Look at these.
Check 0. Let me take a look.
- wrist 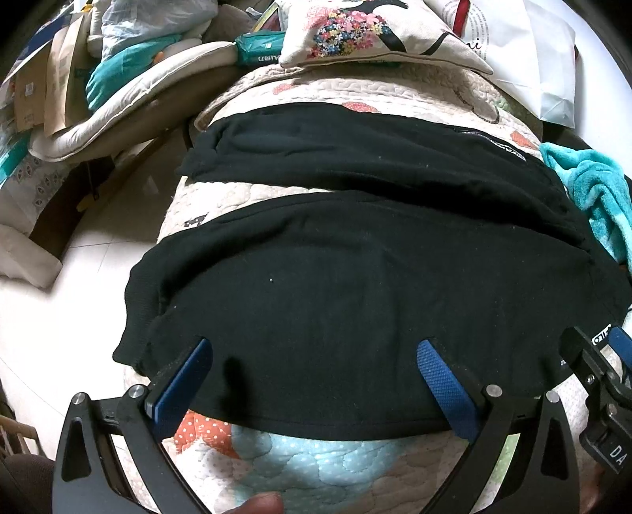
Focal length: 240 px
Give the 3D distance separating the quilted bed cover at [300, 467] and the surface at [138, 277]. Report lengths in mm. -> Just about 158 mm.
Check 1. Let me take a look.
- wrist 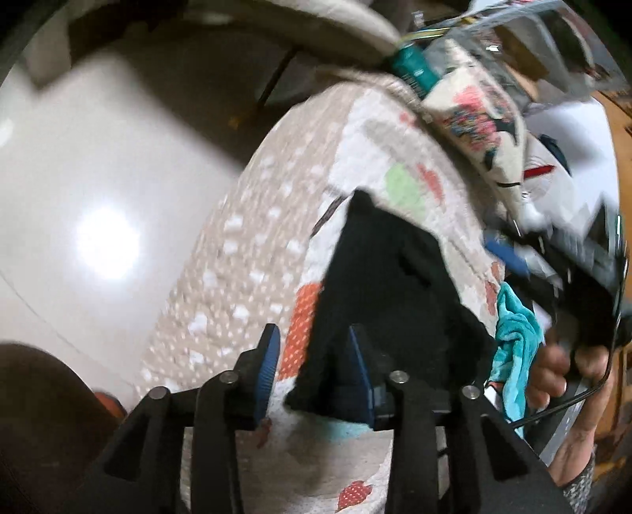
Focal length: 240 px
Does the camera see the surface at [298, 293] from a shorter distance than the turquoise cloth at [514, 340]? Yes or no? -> Yes
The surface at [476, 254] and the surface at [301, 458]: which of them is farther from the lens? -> That would be the surface at [476, 254].
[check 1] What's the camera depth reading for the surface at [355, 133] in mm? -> Around 298 mm.
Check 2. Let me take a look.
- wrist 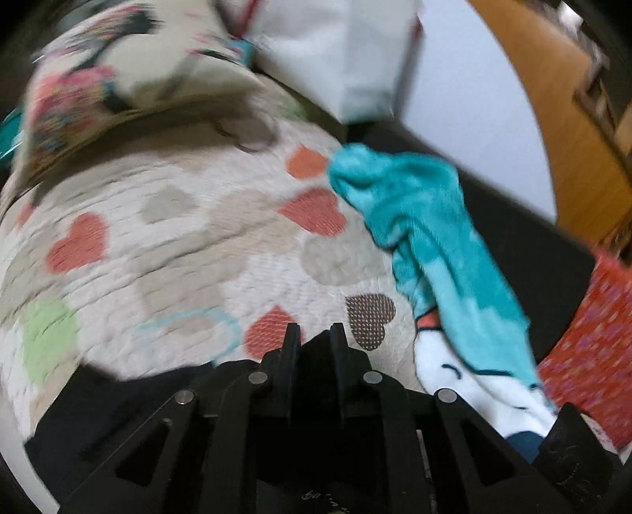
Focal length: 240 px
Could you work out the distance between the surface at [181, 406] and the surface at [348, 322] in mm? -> approx 229 mm
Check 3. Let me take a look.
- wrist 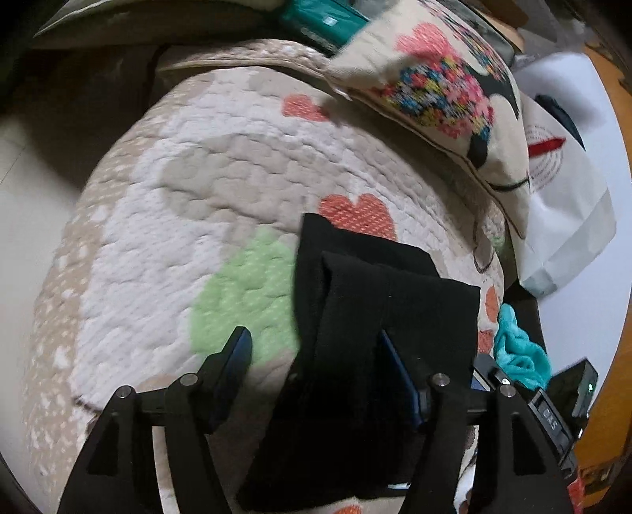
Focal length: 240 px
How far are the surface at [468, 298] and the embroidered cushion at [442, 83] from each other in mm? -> About 205 mm apart.
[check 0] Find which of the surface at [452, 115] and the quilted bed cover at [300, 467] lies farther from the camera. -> The surface at [452, 115], it's more distant.
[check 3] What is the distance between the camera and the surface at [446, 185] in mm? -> It's roughly 301 mm from the lens.
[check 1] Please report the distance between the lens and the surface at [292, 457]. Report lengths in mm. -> It's about 148 mm away.
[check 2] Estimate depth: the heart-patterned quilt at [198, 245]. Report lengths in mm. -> Estimated at 241 mm.
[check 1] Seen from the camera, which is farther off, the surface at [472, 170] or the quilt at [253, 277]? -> The surface at [472, 170], I'd say.
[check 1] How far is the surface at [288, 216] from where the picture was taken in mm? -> I'd estimate 223 mm.
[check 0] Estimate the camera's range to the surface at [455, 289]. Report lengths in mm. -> 140 mm or so.
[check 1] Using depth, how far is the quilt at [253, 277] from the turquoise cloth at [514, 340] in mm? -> That's roughly 586 mm.
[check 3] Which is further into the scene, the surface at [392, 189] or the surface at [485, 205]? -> I think the surface at [485, 205].
